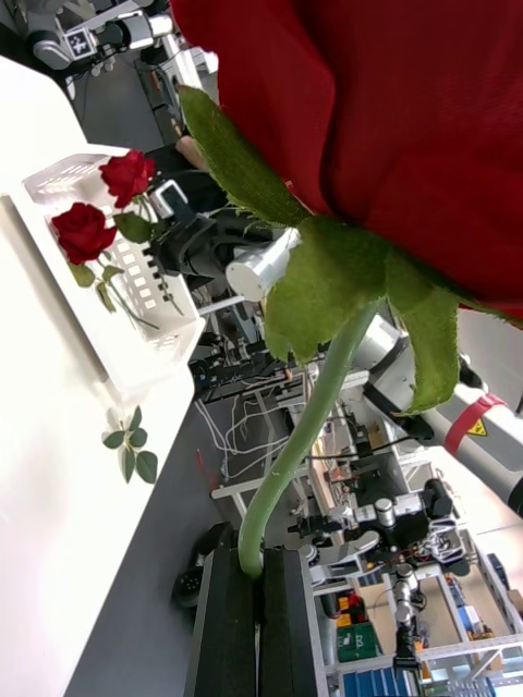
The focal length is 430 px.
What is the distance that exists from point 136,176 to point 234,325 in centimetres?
377.0

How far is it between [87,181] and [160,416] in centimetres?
45.3

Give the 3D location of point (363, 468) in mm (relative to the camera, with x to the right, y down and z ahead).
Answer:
(780, 901, 3200)

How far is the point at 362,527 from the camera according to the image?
2288 mm

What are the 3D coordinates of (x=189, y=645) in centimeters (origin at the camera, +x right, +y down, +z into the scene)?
(-34.5, 146.0, 207.8)

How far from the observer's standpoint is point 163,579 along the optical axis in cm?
205.1

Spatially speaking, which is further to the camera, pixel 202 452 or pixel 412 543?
pixel 202 452

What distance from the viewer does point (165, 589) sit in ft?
6.68

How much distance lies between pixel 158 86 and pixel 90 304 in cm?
428.0

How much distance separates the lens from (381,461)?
3.24 m

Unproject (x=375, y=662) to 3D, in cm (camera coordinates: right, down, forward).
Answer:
(112.3, 304.4, 408.9)

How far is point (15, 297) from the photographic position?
0.54 metres

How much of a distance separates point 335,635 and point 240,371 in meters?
4.58

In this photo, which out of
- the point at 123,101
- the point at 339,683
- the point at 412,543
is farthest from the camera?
the point at 339,683

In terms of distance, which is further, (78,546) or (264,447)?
(264,447)

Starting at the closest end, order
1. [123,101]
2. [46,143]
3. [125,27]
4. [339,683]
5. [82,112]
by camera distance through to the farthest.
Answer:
[46,143], [125,27], [82,112], [123,101], [339,683]

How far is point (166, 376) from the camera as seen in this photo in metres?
0.68

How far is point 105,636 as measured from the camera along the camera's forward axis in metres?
1.59

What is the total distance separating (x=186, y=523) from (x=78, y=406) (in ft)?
6.79

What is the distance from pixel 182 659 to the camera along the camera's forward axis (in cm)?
199.7

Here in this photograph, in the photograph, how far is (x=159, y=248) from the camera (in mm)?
656

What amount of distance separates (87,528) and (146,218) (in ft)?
1.49

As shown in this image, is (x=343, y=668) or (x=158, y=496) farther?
(x=343, y=668)
